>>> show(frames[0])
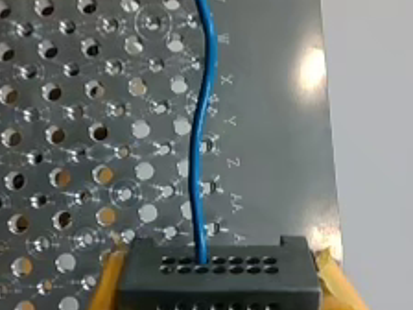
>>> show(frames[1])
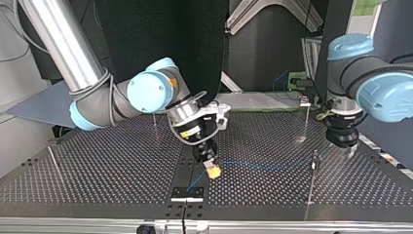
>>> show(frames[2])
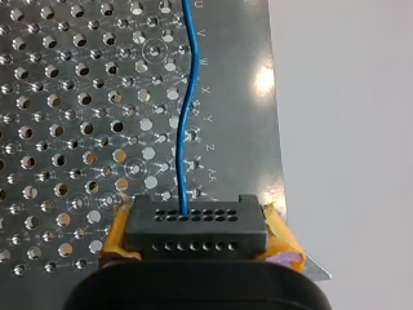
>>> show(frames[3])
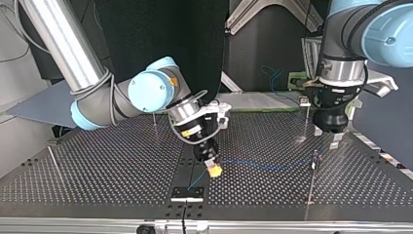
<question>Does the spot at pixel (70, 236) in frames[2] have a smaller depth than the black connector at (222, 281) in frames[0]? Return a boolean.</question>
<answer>false</answer>
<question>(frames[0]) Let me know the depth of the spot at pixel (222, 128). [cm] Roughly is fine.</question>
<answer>27</answer>
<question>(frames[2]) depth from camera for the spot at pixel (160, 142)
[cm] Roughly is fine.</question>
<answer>27</answer>
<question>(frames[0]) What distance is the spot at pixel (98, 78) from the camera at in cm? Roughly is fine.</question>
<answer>27</answer>
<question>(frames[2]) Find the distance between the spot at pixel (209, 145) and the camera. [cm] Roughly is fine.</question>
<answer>27</answer>
